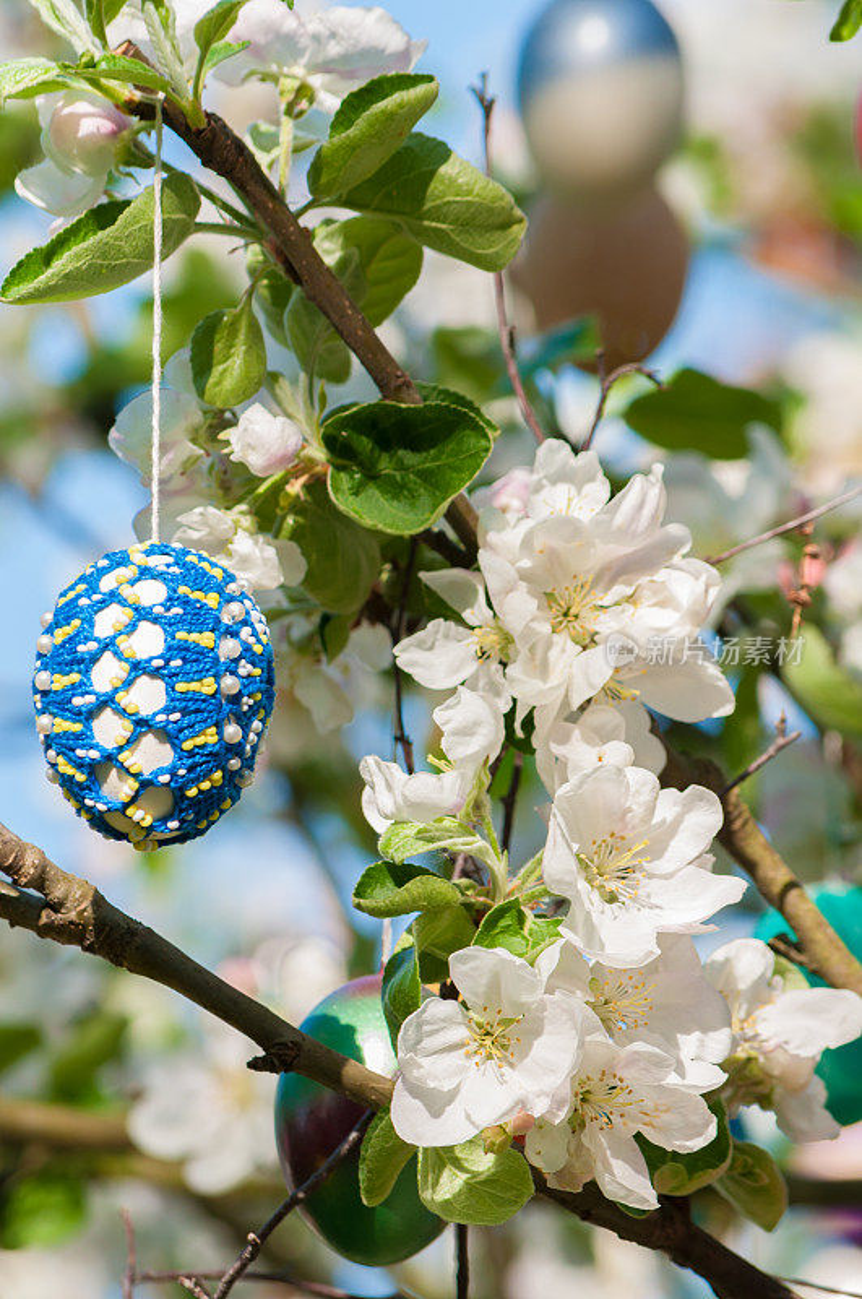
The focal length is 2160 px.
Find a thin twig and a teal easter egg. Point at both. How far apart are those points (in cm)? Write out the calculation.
Thin twig: pixel (500, 283), depth ≈ 49.9 cm
Teal easter egg: pixel (331, 1124), depth ≈ 43.6 cm
Gap across the image ≈ 18.4 cm
Depth gap = 49.9 - 43.6 = 6.3 cm
Total distance = √(gap across the image² + depth gap²) = √(18.4² + 6.3²) = 19.4 cm
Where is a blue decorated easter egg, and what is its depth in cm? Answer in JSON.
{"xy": [153, 692], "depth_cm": 37.6}
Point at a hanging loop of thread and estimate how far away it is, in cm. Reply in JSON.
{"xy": [156, 328], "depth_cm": 39.7}
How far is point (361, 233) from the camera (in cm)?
45.9
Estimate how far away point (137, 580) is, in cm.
38.4
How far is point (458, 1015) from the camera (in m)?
0.375
